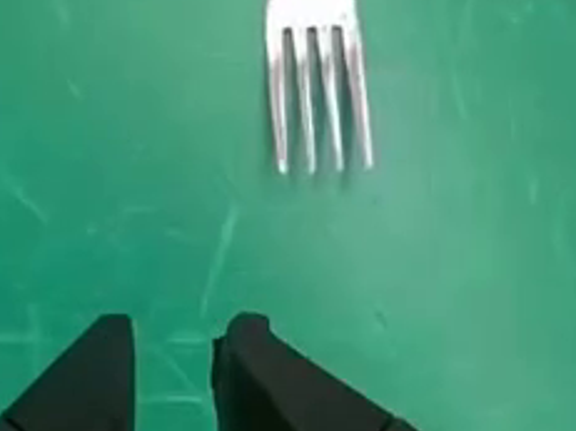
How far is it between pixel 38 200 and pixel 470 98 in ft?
0.390

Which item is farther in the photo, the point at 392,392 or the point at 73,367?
the point at 392,392

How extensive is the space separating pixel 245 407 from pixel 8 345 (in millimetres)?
145

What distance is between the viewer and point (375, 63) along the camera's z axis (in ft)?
0.751

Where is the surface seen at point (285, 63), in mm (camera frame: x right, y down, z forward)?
(-2, -41, 225)

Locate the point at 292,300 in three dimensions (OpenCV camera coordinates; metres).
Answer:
(0.000, 0.022, 0.220)

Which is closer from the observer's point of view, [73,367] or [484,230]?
[73,367]

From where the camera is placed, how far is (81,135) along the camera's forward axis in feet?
0.717

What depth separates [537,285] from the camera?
0.741 feet

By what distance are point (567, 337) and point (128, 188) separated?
11.9 centimetres

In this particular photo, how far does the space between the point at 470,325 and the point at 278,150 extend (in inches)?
2.62

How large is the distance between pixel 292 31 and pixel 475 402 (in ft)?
0.353

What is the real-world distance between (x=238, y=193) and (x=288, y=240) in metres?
0.018

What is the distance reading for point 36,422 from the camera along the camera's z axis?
7.0 cm

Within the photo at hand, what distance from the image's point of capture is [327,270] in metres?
0.222

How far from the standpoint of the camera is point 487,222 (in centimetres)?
22.7

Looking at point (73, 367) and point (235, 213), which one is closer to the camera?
point (73, 367)

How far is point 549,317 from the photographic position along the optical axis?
0.739 ft

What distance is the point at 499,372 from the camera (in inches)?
8.77

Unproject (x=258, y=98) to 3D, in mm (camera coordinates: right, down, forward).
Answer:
(-9, -32, 225)

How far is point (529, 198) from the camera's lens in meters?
0.228
